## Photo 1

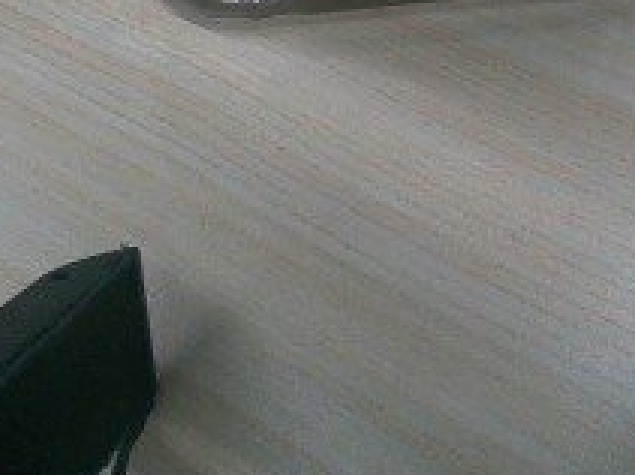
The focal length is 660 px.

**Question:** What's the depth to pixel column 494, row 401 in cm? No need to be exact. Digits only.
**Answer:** 9

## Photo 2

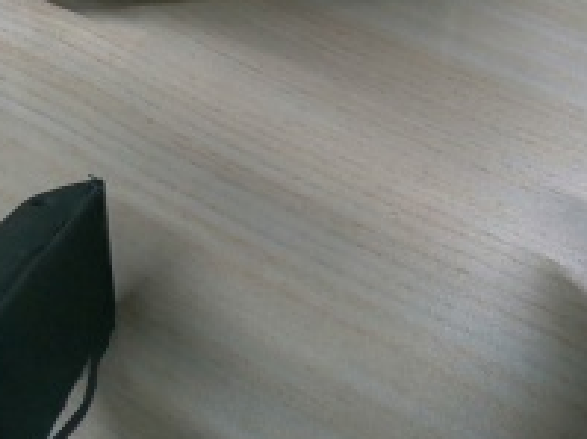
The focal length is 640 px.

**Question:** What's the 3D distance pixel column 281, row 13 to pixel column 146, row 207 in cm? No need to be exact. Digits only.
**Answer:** 5

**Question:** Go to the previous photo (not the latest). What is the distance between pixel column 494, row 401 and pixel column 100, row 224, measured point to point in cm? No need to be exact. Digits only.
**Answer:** 7

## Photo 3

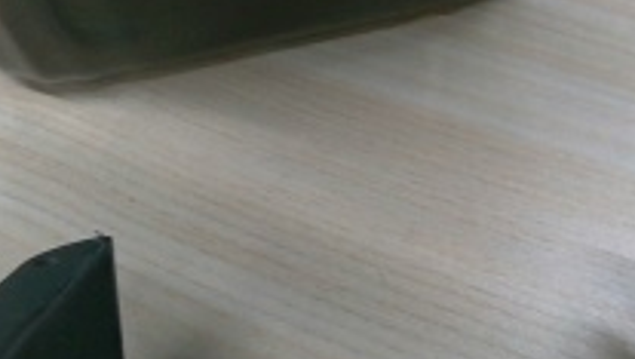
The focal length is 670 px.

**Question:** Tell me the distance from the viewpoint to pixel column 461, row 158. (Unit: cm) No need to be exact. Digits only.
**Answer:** 12

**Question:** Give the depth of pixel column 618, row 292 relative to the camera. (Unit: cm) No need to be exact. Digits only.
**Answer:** 11

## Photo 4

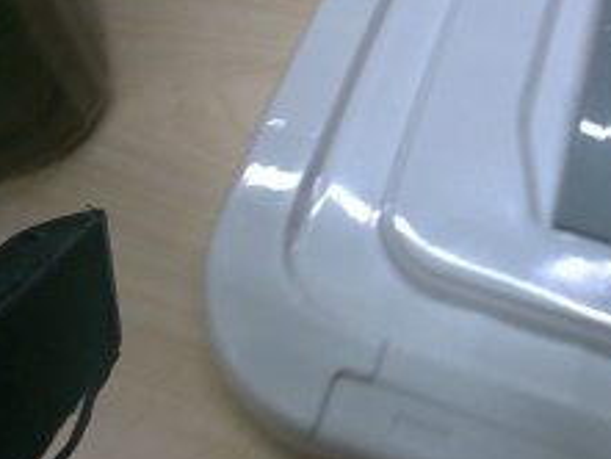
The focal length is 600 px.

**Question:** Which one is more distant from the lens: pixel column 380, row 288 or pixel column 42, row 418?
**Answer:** pixel column 380, row 288

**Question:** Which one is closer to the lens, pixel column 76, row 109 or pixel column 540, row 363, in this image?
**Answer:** pixel column 540, row 363

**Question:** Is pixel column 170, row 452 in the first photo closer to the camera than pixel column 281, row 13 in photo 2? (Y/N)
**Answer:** Y.

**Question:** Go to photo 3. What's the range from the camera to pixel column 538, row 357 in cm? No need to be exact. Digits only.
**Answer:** 10

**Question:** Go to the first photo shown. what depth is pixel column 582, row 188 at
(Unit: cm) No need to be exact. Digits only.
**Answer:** 11

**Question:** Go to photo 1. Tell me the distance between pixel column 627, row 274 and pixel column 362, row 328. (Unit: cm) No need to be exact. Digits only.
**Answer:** 4

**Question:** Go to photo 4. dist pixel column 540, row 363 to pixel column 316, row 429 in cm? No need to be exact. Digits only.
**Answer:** 5

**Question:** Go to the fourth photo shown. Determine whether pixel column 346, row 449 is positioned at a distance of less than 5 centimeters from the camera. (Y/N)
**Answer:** N.

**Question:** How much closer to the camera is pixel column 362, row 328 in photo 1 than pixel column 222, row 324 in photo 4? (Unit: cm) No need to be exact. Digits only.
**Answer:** 3

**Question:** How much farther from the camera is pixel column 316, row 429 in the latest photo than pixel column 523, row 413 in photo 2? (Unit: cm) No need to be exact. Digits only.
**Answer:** 3

